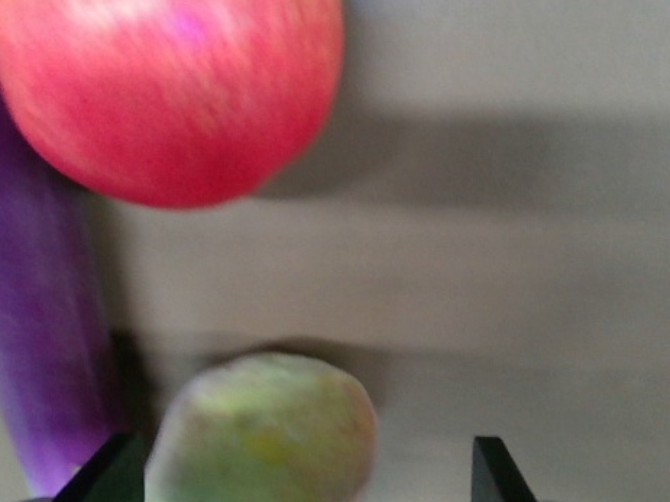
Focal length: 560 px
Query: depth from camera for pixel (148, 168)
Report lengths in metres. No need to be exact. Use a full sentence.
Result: Along the camera's viewing axis, pixel (148, 168) is 0.11 m out.
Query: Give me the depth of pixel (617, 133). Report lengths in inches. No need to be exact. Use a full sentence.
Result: The estimated depth of pixel (617, 133) from the camera is 7 in.
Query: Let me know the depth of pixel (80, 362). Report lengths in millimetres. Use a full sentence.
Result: The z-distance from the camera to pixel (80, 362) is 179 mm.
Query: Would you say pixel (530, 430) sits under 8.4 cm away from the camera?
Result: Nope
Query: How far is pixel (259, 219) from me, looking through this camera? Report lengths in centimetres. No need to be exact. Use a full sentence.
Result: Pixel (259, 219) has a depth from the camera of 18 cm.
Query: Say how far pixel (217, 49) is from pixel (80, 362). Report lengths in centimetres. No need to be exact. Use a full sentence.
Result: The distance from pixel (217, 49) to pixel (80, 362) is 12 cm.
